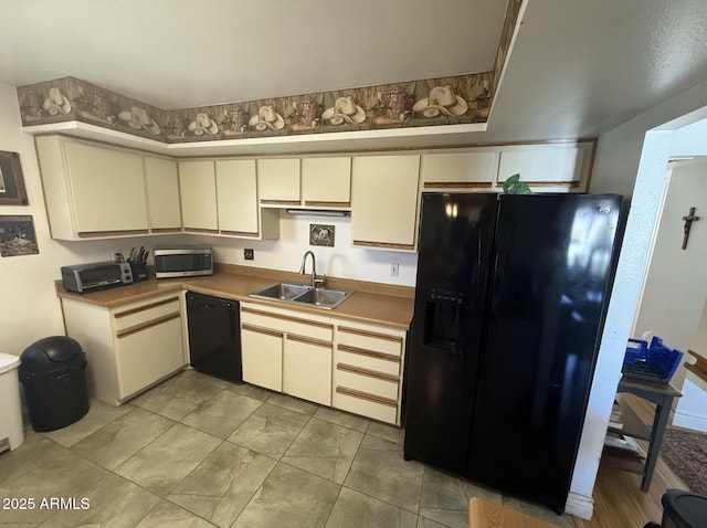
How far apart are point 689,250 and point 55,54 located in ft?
15.5

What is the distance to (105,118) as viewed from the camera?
201 centimetres

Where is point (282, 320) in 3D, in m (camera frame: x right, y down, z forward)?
(-0.58, 0.46, 2.32)

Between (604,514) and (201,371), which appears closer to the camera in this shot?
(604,514)

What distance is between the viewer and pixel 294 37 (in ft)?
4.53

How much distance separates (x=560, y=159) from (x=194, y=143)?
2.74m

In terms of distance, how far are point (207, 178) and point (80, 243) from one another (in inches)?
46.3

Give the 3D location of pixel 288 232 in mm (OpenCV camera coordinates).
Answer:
(-647, -315, 2850)

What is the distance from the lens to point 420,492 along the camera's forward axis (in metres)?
1.70

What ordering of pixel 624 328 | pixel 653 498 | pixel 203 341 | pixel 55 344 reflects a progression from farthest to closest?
pixel 203 341 → pixel 55 344 → pixel 653 498 → pixel 624 328

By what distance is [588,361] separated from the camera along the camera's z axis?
1428 mm

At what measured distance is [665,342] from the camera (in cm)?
261

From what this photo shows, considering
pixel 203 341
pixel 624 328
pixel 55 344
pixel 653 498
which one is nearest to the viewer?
pixel 624 328

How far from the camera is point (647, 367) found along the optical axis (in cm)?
180

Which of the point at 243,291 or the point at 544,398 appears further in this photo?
the point at 243,291

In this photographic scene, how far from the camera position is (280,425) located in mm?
2166

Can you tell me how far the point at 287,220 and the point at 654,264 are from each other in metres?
3.57

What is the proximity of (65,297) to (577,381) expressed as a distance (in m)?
3.54

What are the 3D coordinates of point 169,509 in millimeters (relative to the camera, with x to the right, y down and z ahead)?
(-991, 1324, 1532)

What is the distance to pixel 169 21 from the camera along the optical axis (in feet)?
4.28

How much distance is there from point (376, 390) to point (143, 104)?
2917 mm

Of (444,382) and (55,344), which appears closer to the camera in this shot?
(444,382)

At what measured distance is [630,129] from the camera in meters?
1.41
